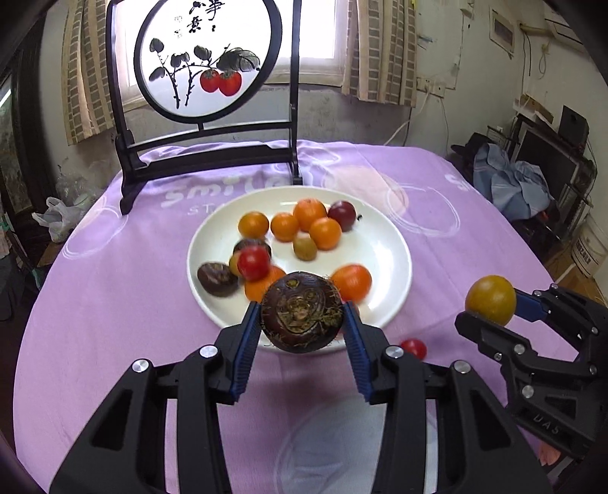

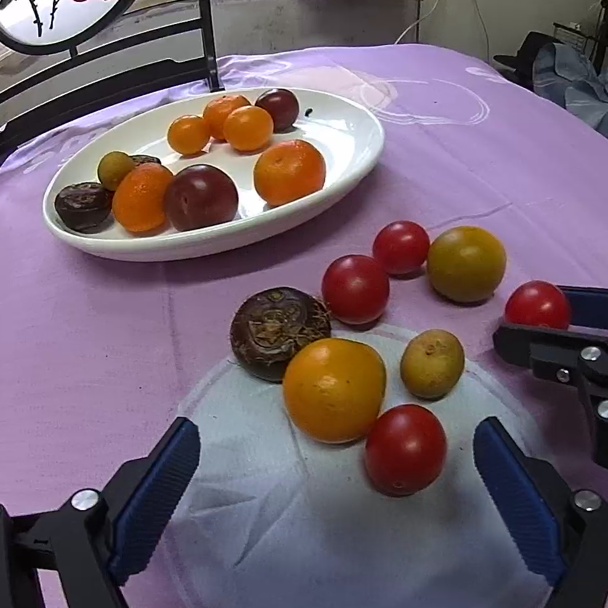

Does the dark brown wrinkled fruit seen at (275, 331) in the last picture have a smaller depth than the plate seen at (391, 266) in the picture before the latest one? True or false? true
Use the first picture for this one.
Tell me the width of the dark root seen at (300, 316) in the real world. 0.040 meters
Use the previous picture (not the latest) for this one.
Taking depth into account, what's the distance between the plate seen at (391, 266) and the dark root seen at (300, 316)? 0.190 meters
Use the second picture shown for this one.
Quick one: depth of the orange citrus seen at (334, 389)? 0.122 meters
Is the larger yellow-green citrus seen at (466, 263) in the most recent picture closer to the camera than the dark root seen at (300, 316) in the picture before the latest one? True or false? false
